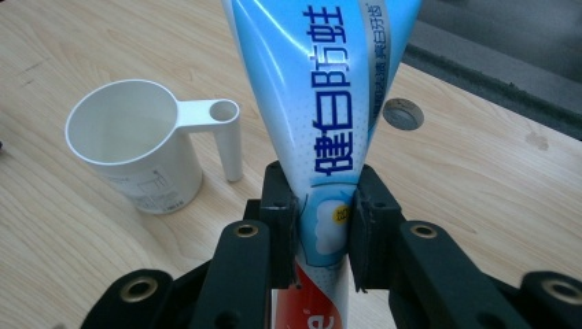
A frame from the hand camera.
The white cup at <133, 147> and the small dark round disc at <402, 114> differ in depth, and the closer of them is the white cup.
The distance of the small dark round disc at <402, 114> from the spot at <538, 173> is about 15.5 centimeters.
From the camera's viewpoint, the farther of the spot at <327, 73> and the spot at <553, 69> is the spot at <553, 69>.
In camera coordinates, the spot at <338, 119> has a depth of 7.8 centimeters.
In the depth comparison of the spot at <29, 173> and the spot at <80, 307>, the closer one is the spot at <80, 307>.
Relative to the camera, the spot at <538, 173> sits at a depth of 31.9 centimeters.
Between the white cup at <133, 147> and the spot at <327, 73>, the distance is 23.5 centimeters.
